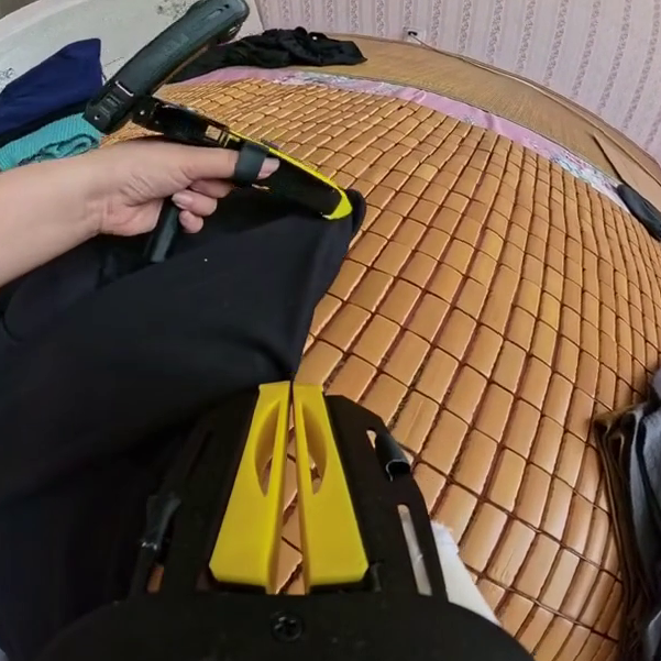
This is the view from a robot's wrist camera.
> How far back from the lens is the spot at (532,237)? Use a full sentence.
From the lens, the spot at (532,237) is about 31.8 centimetres away.
> Check: the spot at (524,574) nearer than 28 centimetres to camera? Write 1 for yes and 0 for no.
1
> I'm checking: the spot at (417,533) further than 10 centimetres from the camera? Write 1 for yes and 0 for no.
0
> Where along the depth axis is the spot at (184,631), counting from the camera? Use a full sentence.
The camera's distance to the spot at (184,631) comes out to 3.1 centimetres.
> quick q: the spot at (521,464) under 40 centimetres from the cam? Write 1 for yes and 0 for no.
1
> how far away is the spot at (509,242) from the camera in this shot
Use a full sentence.
Measured from the camera, the spot at (509,242) is 30.8 centimetres away.
> Find the depth of the spot at (356,659). Use a full sentence.
The spot at (356,659) has a depth from the camera of 3.1 centimetres.
